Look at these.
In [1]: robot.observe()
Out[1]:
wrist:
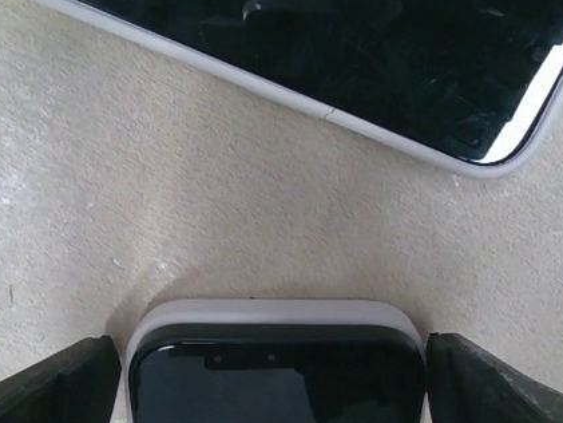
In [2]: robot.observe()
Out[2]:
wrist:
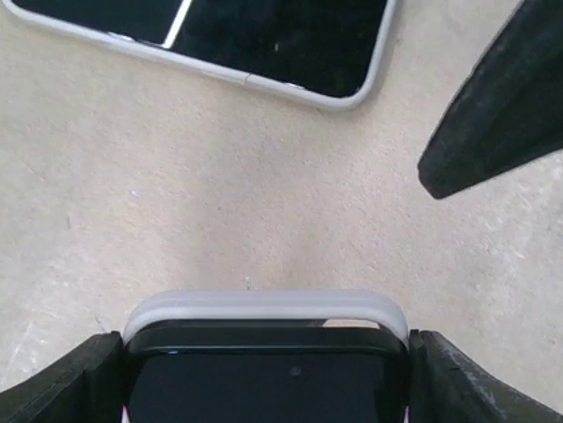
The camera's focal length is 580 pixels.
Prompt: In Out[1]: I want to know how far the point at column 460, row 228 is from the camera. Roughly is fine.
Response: Roughly 145 mm

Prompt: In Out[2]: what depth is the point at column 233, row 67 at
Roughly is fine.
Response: Roughly 227 mm

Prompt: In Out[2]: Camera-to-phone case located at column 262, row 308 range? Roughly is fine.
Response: Roughly 139 mm

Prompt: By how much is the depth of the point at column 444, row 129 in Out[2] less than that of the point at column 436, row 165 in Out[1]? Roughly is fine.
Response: 26 mm

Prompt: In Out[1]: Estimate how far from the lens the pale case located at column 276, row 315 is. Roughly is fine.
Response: Roughly 141 mm

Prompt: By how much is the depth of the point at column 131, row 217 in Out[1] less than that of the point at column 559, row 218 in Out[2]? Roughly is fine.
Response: 92 mm

